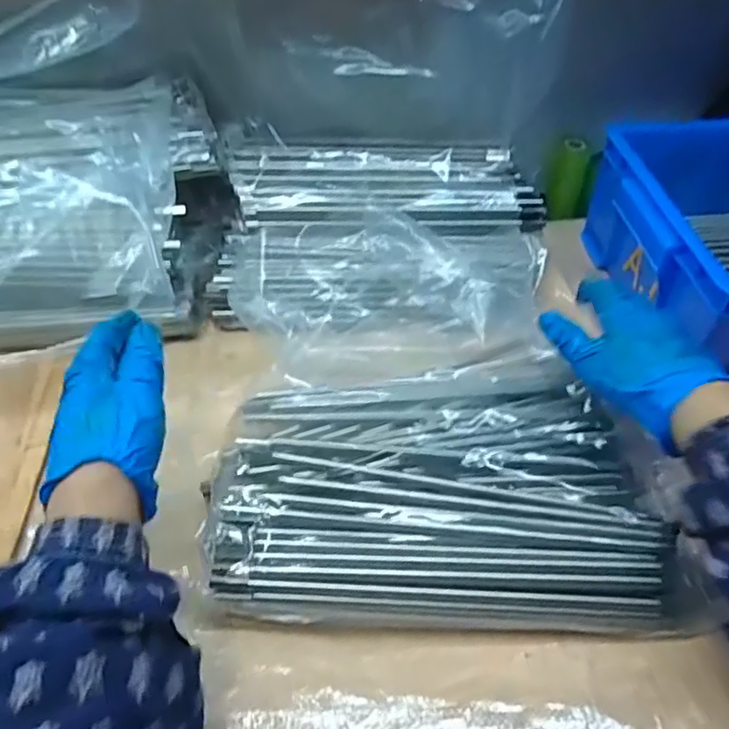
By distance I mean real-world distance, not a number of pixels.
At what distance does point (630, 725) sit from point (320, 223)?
1.435ft

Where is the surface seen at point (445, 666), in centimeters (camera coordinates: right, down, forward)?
(4.8, 17.8, 36.3)

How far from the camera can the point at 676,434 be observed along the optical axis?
0.36 metres

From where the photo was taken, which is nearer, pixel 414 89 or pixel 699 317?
pixel 699 317

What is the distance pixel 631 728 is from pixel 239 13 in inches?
23.45

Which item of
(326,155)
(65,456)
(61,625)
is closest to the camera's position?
(61,625)

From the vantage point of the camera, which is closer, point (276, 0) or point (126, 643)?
point (126, 643)

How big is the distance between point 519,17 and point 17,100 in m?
0.41

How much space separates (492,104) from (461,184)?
7.3 centimetres

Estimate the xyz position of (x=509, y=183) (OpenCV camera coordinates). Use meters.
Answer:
(0.138, -0.173, 0.586)

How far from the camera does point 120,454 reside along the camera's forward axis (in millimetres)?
304

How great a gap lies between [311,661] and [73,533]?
0.16m

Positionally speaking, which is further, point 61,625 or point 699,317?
point 699,317

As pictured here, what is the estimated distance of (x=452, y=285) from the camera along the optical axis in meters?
0.50

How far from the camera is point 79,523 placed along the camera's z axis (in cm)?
28.9

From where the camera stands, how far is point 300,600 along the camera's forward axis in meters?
0.37

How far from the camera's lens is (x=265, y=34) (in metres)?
0.54

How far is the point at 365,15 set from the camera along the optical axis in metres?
0.54

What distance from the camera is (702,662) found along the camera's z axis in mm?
366

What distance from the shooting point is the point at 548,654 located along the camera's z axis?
373 millimetres

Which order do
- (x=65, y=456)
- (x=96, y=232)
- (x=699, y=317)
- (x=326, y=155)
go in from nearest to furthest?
(x=65, y=456) < (x=699, y=317) < (x=96, y=232) < (x=326, y=155)

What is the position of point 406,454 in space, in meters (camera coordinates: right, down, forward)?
(0.029, 0.063, 0.433)

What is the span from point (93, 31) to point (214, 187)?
0.545ft
